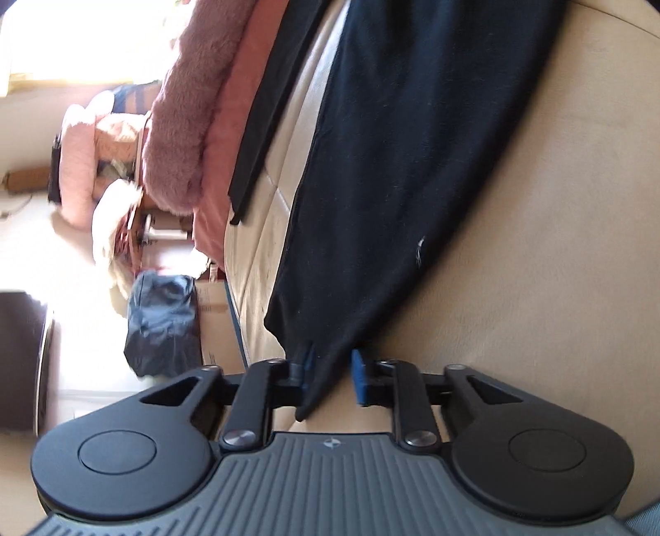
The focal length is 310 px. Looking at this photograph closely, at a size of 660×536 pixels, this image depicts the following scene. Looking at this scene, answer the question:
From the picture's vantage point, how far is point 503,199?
92 mm

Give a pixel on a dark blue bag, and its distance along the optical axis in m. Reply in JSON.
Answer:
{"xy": [160, 320], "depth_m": 1.039}

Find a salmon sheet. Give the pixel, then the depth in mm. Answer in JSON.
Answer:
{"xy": [222, 144], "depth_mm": 426}

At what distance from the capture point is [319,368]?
0.612 ft

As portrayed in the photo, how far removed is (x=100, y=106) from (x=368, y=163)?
2.070 metres

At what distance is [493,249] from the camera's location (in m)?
0.096

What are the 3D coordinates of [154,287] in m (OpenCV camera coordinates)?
(-0.735, 0.055, 1.143)

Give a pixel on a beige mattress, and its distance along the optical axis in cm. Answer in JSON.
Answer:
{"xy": [556, 247], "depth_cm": 7.5}

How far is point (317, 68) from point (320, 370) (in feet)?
0.748

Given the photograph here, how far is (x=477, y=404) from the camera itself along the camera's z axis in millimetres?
69

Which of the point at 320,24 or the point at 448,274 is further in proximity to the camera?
the point at 320,24

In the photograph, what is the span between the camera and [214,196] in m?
0.482

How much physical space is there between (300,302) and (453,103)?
0.530ft

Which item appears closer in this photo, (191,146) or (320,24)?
(320,24)

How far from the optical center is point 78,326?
41.47 inches

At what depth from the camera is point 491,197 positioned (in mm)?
96

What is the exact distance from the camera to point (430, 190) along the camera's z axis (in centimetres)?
11.8

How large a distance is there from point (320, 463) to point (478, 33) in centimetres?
15.7

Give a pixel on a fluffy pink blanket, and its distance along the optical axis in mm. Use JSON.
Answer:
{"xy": [185, 123], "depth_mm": 406}

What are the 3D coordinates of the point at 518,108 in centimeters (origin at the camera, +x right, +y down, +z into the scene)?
(6.6, -5.8, 8.1)

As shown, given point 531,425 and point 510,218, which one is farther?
point 510,218
